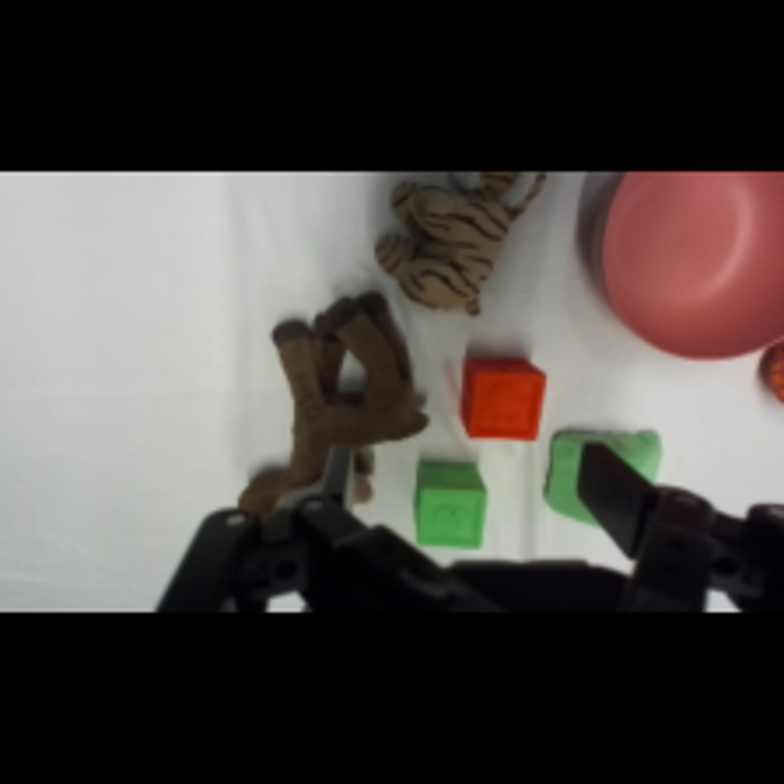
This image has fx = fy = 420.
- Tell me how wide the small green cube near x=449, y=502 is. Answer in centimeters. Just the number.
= 6.1
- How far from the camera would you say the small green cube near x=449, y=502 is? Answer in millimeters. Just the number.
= 364
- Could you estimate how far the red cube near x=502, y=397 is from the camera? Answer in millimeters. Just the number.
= 335
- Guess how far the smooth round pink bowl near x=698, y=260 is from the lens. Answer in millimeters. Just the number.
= 347
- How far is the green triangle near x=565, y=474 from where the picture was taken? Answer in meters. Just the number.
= 0.384
